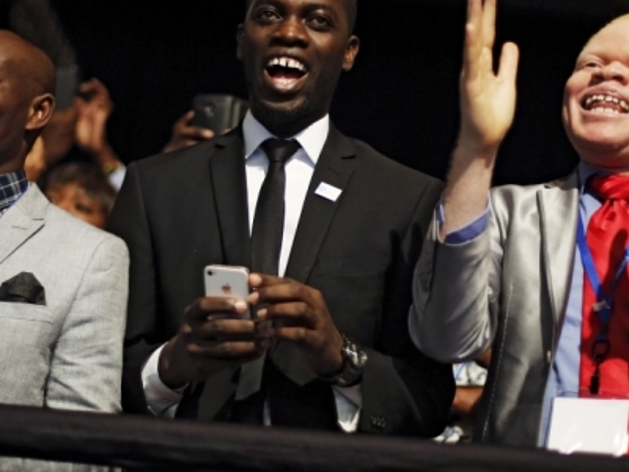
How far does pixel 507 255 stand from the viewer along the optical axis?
7.03ft

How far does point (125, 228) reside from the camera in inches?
90.3

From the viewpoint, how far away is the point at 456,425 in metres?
3.29

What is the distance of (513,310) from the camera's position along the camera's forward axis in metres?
2.10

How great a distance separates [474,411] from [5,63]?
141 cm

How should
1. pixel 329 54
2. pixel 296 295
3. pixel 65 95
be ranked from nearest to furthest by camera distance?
pixel 296 295, pixel 329 54, pixel 65 95

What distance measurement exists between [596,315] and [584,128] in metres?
0.29

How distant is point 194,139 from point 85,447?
2.26 meters

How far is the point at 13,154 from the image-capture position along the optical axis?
7.92ft

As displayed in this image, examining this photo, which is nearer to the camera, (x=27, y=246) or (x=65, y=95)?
(x=27, y=246)

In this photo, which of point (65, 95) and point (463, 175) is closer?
point (463, 175)

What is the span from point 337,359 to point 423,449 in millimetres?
529

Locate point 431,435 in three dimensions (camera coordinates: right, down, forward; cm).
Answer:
(18, 31, 224)

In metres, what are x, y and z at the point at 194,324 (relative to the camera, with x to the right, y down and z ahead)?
(-0.16, 0.12, 1.92)

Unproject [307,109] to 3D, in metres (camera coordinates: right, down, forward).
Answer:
(-0.01, -0.20, 2.32)

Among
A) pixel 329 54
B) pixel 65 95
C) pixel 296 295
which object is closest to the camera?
pixel 296 295

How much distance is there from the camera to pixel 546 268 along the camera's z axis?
2.10 metres

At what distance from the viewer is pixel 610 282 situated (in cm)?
209

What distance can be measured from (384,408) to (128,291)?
0.45 meters

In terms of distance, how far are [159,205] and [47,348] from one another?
0.95 feet

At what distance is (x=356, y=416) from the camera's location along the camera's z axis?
2113mm

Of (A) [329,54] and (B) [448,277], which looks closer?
(B) [448,277]

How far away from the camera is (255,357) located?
195 centimetres
